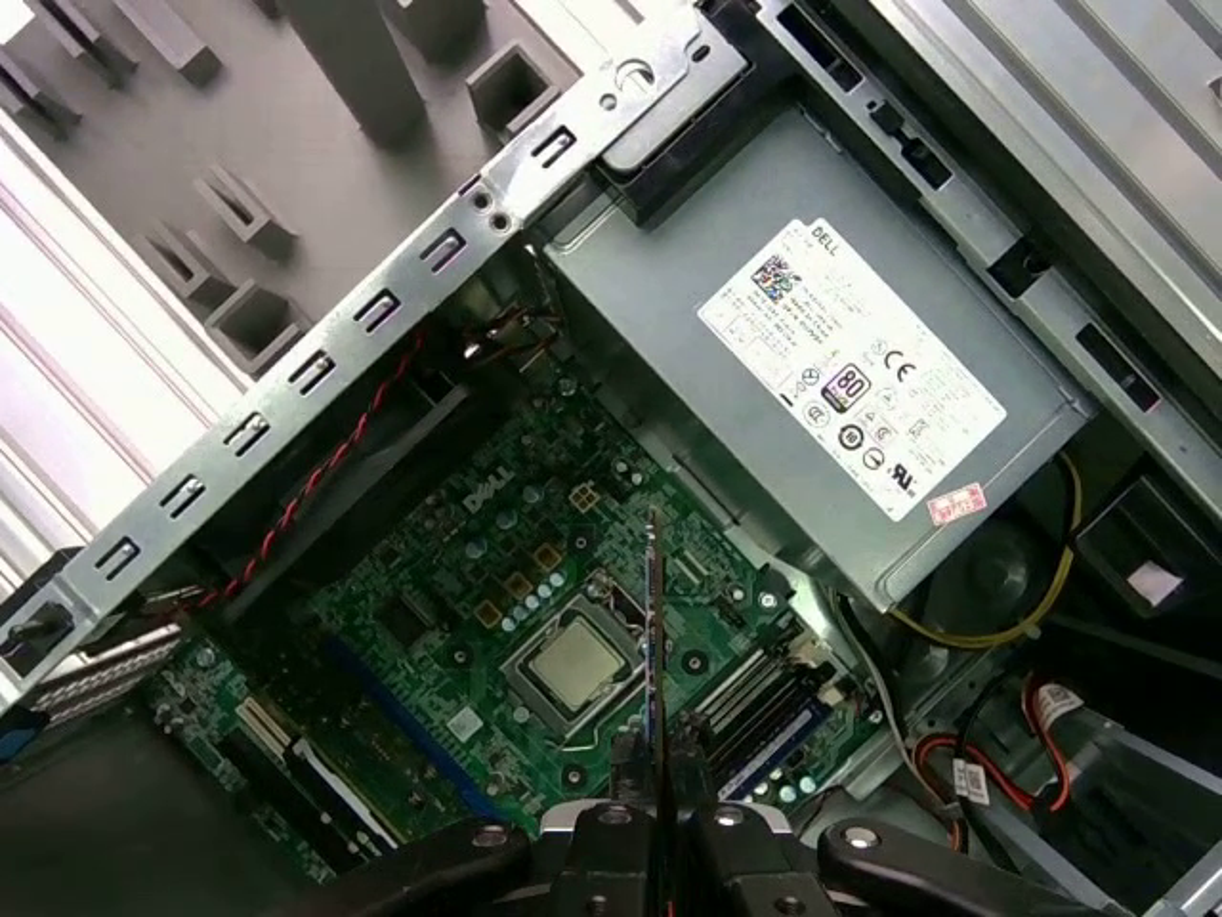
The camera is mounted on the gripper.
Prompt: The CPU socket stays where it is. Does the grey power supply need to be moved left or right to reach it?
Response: left

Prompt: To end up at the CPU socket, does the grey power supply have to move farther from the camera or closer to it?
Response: farther

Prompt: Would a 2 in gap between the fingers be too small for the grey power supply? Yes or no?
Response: yes

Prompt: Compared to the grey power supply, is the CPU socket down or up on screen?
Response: down

